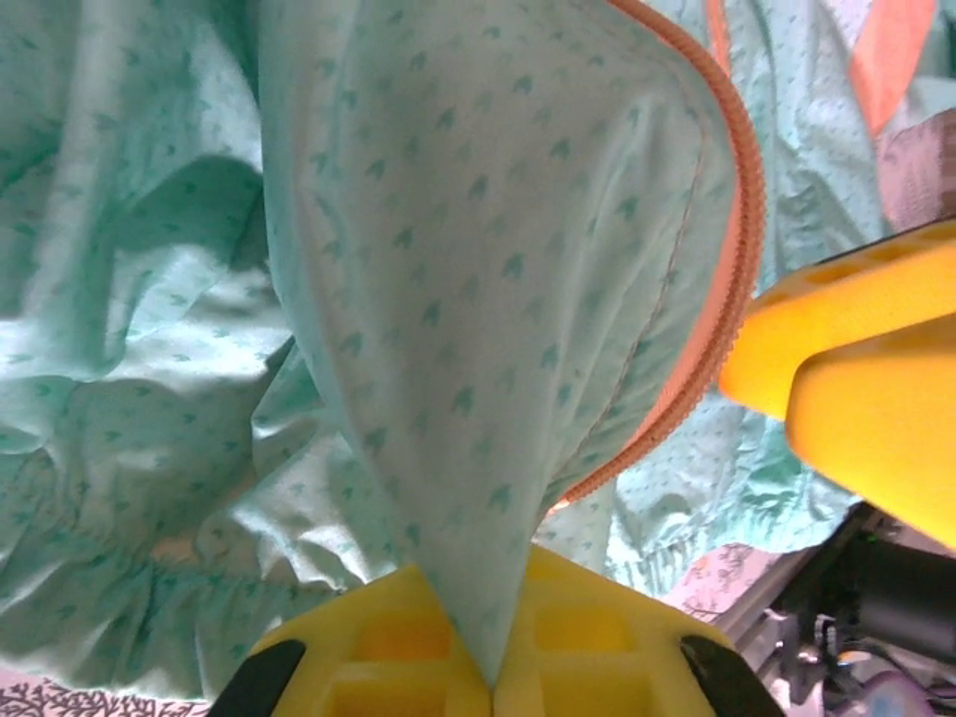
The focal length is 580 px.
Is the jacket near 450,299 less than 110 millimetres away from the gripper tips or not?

Yes

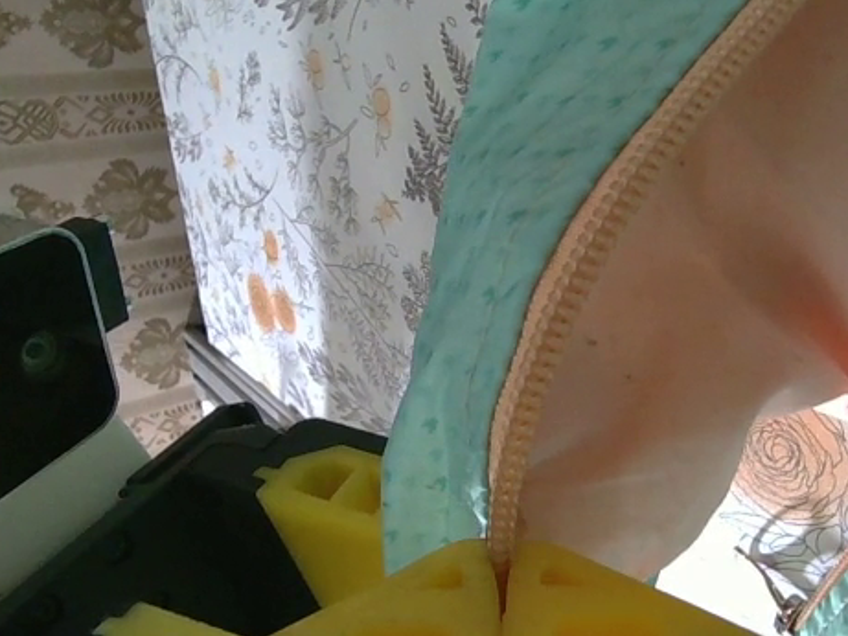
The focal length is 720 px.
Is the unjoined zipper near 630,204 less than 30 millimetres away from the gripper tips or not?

No

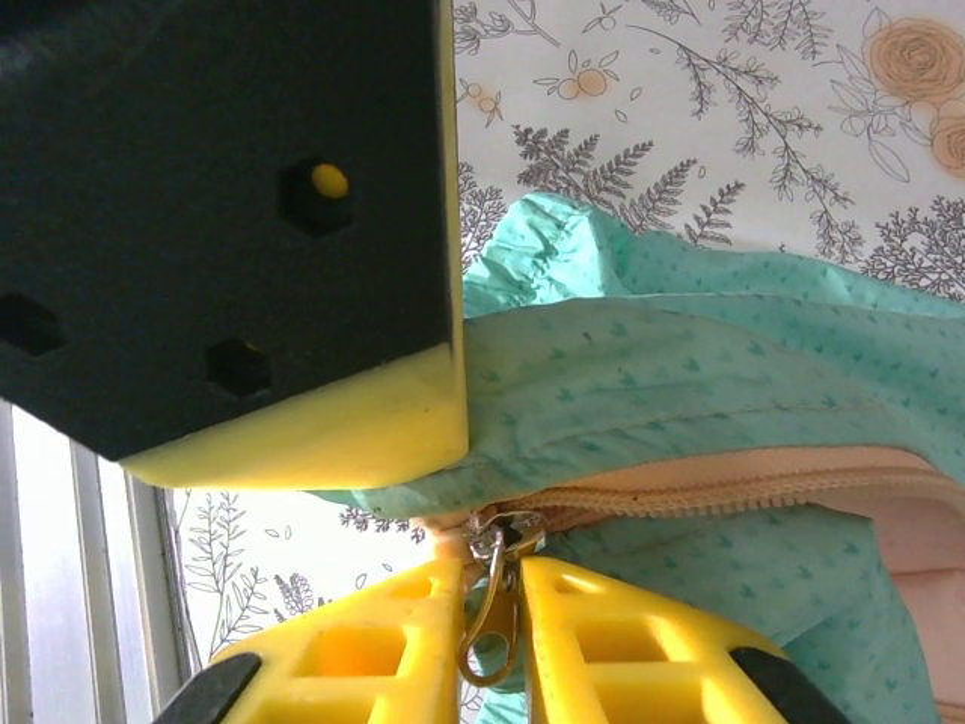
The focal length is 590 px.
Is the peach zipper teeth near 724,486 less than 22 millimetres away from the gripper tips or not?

No

